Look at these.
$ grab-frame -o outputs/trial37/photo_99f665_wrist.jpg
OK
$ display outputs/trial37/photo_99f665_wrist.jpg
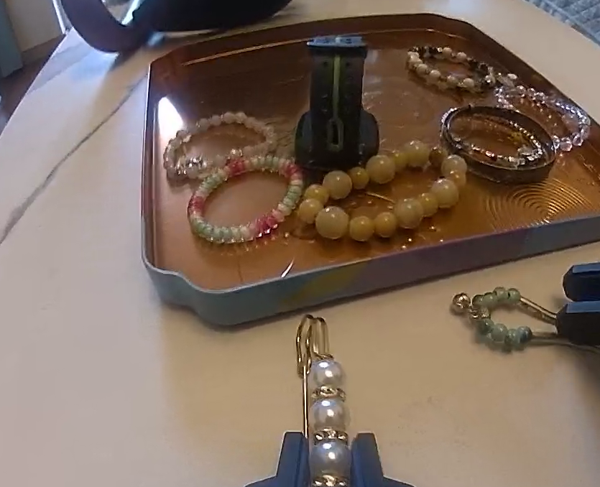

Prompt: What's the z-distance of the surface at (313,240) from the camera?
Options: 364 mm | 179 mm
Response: 179 mm

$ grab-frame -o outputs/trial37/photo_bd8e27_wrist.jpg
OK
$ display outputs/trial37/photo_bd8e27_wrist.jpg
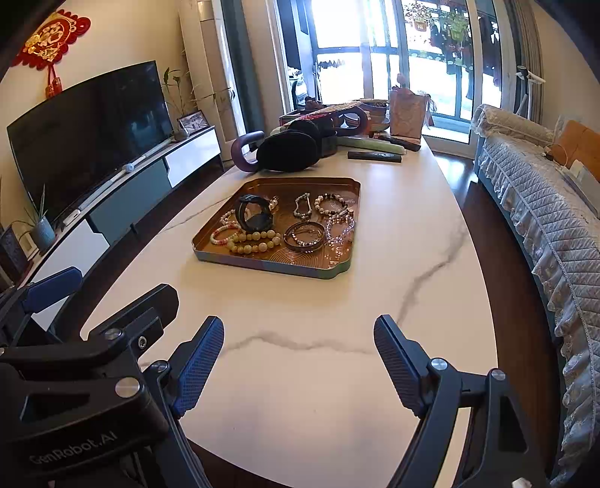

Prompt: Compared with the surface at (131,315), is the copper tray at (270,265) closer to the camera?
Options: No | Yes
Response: No

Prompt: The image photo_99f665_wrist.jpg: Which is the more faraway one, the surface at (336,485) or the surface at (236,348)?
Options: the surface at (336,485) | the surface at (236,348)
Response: the surface at (236,348)

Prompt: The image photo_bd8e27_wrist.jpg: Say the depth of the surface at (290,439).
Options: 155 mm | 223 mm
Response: 155 mm

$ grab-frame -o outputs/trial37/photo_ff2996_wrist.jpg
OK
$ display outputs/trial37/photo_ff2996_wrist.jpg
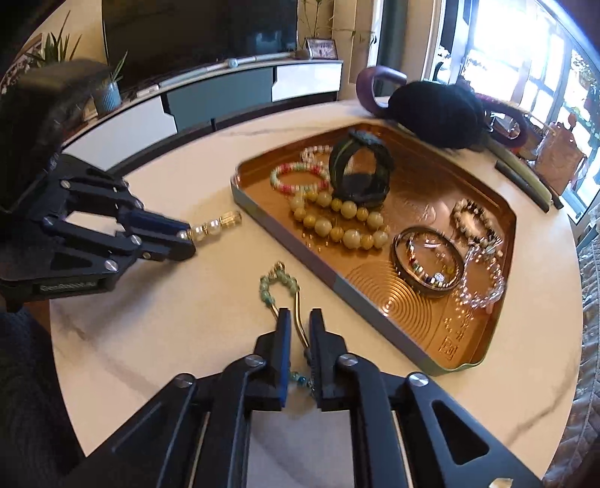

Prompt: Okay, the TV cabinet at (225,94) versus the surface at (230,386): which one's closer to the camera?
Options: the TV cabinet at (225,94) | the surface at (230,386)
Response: the surface at (230,386)

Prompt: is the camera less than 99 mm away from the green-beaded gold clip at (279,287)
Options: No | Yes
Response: No

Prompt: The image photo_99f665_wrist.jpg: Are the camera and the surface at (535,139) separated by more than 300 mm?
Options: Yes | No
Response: No

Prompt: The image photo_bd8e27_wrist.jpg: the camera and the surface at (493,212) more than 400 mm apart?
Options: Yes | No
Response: Yes

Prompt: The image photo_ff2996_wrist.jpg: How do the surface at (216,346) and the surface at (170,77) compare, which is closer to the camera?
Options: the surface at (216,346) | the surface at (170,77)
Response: the surface at (216,346)

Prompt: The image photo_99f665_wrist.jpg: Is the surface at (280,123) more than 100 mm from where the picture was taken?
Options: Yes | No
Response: Yes

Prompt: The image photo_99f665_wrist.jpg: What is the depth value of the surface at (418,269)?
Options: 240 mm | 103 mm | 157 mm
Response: 157 mm

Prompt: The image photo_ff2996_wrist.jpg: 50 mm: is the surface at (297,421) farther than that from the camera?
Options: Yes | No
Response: Yes

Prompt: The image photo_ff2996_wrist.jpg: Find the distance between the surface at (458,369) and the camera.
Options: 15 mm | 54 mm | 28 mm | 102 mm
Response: 102 mm

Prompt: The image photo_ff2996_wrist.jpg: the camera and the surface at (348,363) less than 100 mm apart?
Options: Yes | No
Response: Yes

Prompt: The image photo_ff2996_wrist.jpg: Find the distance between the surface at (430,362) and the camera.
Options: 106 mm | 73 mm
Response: 106 mm

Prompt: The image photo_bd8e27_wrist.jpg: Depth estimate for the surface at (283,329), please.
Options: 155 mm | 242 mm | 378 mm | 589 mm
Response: 242 mm

